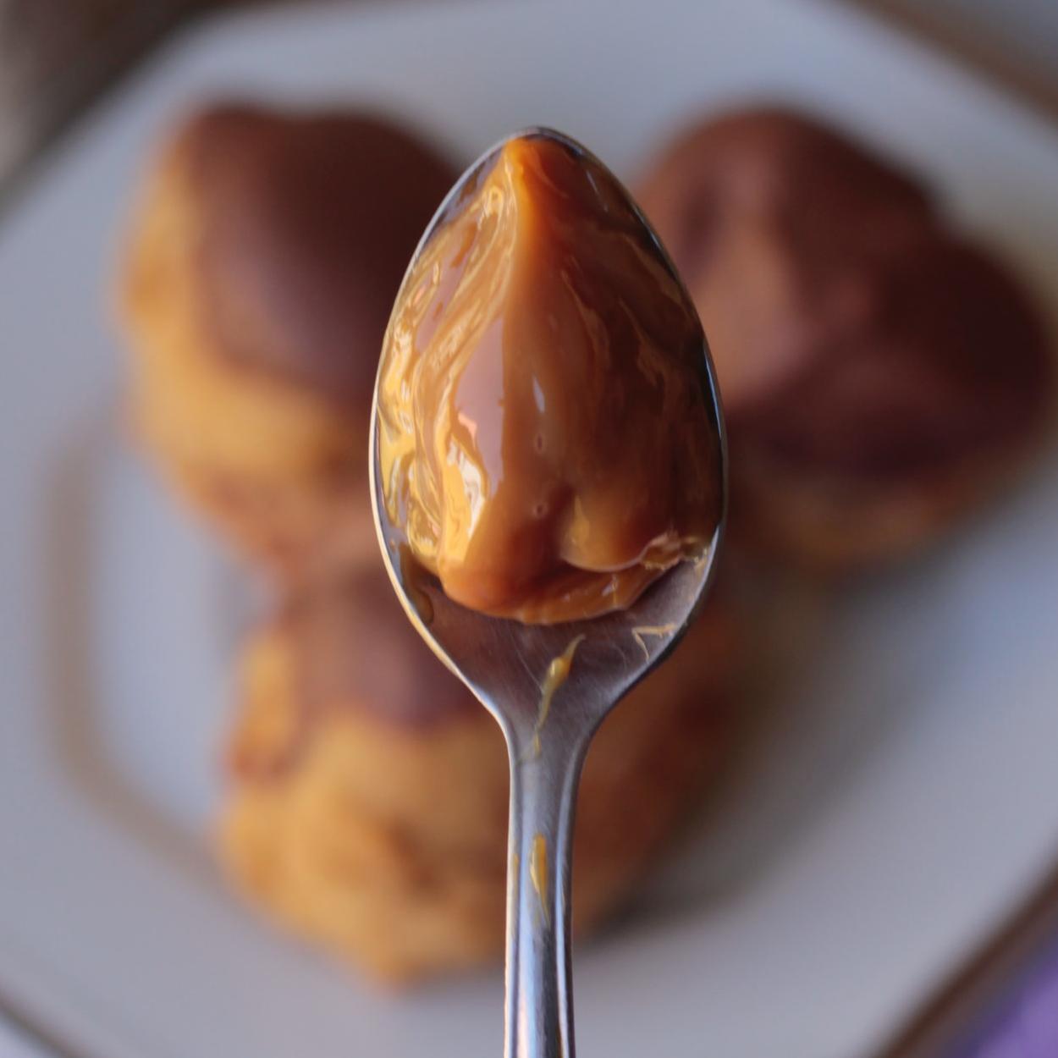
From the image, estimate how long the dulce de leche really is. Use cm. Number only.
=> 3.9
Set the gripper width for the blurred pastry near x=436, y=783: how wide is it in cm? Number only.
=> 5.3
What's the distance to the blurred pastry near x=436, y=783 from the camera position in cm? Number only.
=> 20.5
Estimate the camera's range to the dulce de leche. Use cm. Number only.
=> 15.2
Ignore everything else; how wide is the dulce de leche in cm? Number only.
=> 2.6
